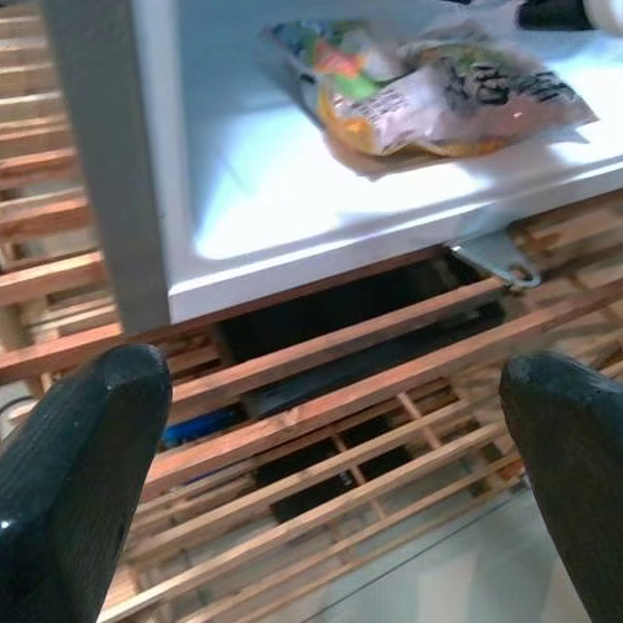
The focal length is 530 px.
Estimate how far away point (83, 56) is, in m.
0.131
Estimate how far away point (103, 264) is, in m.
0.189
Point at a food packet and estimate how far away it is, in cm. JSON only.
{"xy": [435, 96], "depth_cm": 25.6}
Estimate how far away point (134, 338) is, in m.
0.233
